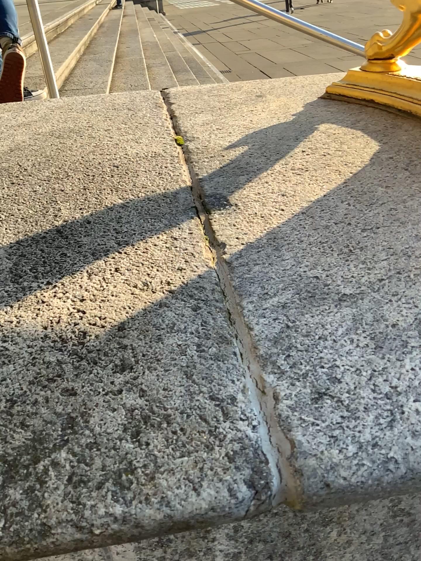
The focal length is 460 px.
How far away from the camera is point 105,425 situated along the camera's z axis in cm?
38

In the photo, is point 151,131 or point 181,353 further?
point 151,131

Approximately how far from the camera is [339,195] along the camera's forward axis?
0.70 m

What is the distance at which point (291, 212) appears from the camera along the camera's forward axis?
0.67 meters

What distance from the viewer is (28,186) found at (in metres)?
0.80

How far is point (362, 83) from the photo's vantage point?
3.77 feet

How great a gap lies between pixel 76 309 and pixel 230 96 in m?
0.99

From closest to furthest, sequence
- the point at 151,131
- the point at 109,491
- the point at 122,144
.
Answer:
the point at 109,491 → the point at 122,144 → the point at 151,131

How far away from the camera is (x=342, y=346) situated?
440mm

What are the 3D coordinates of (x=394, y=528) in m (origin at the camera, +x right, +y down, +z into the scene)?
(0.25, 0.34, 0.62)

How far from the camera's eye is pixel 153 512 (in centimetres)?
33

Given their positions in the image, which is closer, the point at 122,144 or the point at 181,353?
the point at 181,353

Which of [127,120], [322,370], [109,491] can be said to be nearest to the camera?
[109,491]

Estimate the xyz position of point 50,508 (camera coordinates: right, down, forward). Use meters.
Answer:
(-0.11, 0.17, 0.33)

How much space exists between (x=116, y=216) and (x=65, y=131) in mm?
515

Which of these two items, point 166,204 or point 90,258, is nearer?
point 90,258

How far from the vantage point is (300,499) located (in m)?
0.34

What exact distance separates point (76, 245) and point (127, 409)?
294 mm

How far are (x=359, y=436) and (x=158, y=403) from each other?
166mm

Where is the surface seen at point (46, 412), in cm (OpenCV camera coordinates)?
(-14, 12, 40)

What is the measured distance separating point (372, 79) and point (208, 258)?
0.83 metres

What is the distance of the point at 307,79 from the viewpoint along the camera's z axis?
1473 mm

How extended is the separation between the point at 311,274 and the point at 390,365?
15 centimetres
